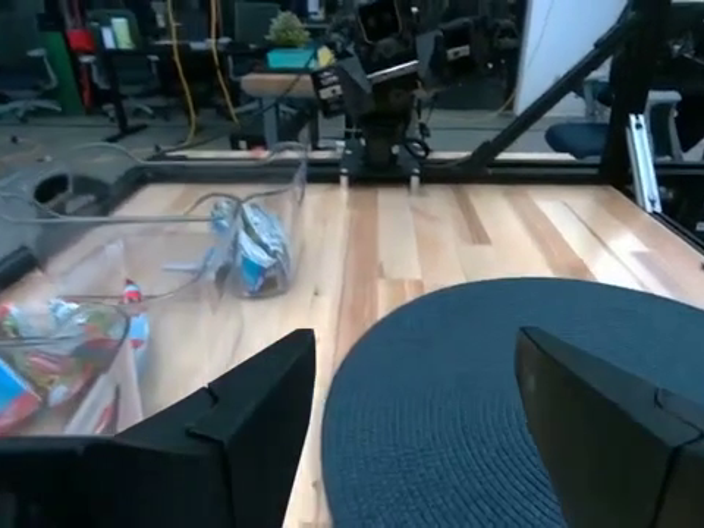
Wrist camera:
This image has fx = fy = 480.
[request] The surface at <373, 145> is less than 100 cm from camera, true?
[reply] yep
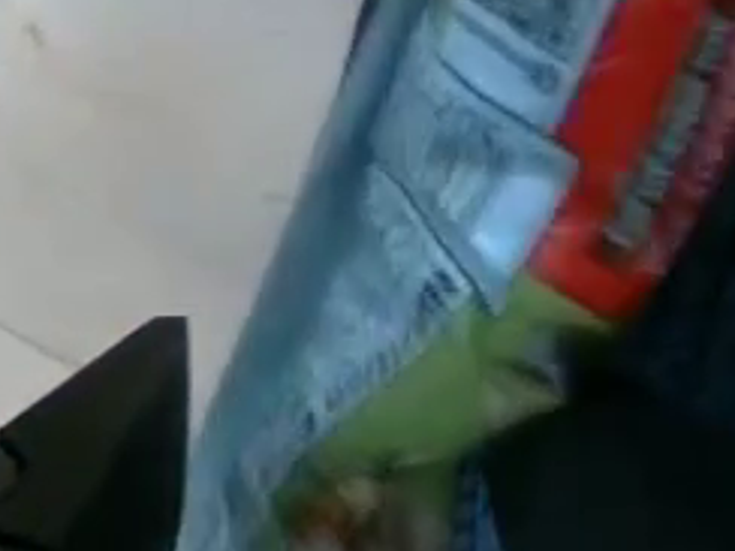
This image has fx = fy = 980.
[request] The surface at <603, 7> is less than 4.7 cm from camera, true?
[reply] nope
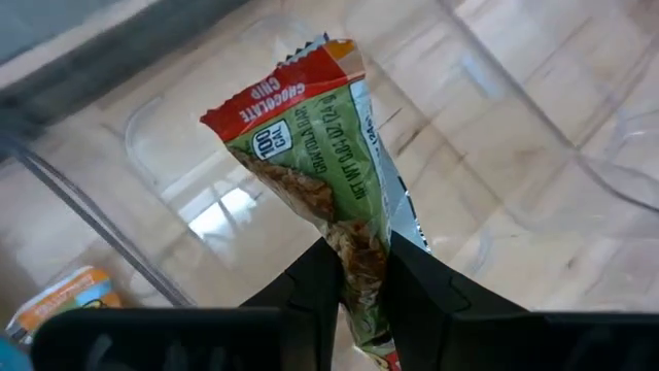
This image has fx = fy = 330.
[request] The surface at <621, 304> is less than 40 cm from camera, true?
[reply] yep
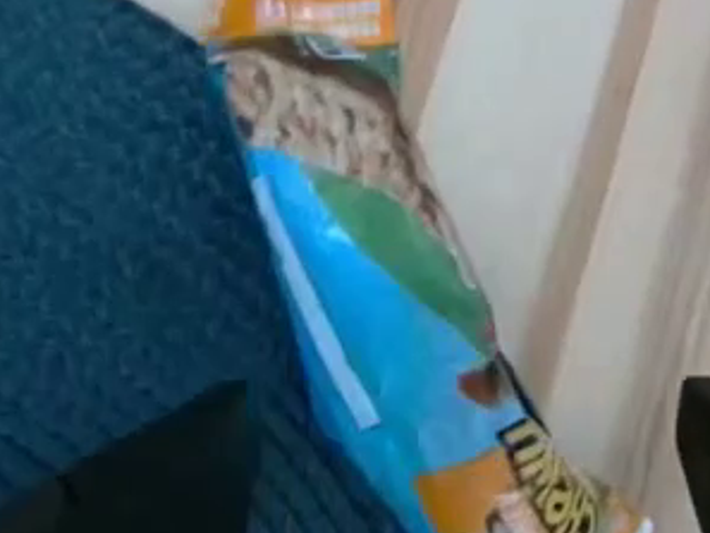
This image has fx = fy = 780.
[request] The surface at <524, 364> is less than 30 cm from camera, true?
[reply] yep
